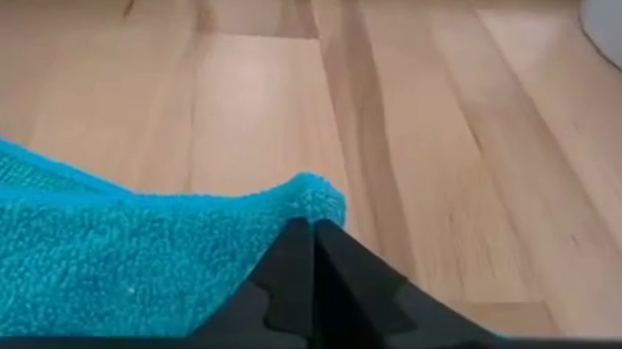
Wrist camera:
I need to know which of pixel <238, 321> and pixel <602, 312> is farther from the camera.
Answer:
pixel <602, 312>
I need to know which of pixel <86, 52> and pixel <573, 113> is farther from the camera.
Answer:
pixel <573, 113>
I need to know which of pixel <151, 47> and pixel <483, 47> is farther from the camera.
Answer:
pixel <483, 47>
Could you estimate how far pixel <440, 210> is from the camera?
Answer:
around 14.9 cm
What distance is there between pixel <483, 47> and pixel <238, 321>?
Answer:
around 18.5 cm
